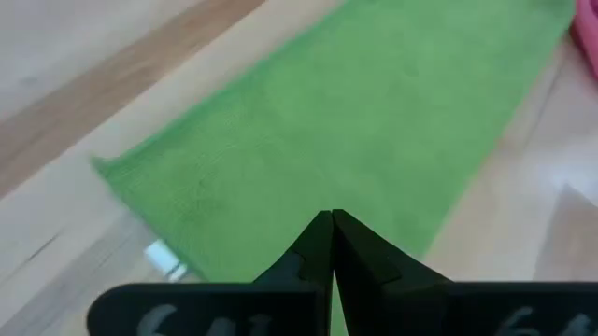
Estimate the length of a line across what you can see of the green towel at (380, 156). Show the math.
Physical size: about 16.3 cm
Edge pixels: (302, 34), (432, 238)
Size in pixels = sqrt((432 - 302)^2 + (238 - 34)^2) = 242 px
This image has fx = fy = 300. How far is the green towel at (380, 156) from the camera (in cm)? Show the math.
Distance = focal length * physical size / size in pixels = 300 * 16.3 / 242 = 20.2 cm
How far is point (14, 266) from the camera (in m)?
0.131
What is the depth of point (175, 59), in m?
0.181
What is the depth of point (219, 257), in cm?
15.4
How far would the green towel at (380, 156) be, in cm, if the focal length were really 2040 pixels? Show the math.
Distance = focal length * physical size / size in pixels = 2040 * 16.3 / 242 = 137.4 cm
